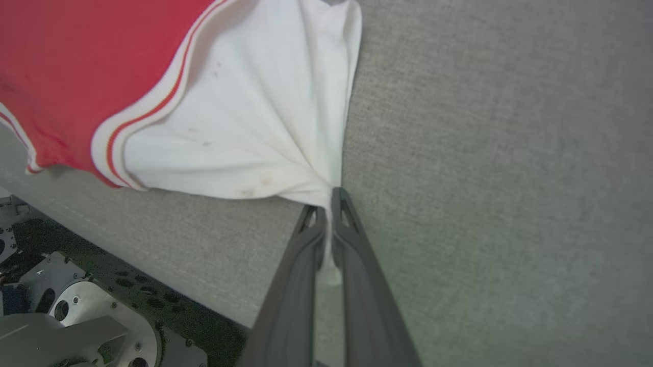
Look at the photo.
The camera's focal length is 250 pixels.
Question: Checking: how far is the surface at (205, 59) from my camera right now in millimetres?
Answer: 148

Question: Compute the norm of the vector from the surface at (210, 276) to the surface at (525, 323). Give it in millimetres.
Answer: 174

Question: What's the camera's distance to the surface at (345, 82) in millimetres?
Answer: 133

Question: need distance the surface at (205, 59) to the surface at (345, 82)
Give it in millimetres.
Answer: 87

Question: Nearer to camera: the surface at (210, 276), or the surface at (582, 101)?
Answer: surface at (582, 101)

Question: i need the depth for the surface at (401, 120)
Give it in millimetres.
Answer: 133

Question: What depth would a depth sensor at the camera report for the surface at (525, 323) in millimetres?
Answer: 116

